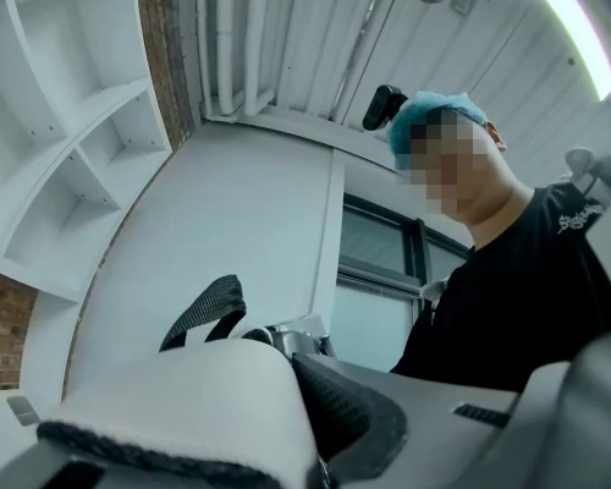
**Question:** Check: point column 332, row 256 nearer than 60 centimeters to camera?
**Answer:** Nope.

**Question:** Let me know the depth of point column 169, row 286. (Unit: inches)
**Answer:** ~26.1 inches.

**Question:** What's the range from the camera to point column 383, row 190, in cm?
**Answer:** ~162.4 centimeters.

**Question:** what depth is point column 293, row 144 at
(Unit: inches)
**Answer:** ~53.7 inches.

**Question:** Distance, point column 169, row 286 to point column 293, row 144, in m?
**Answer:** ~1.286 meters.

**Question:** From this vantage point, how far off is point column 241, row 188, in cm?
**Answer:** ~102.1 centimeters.

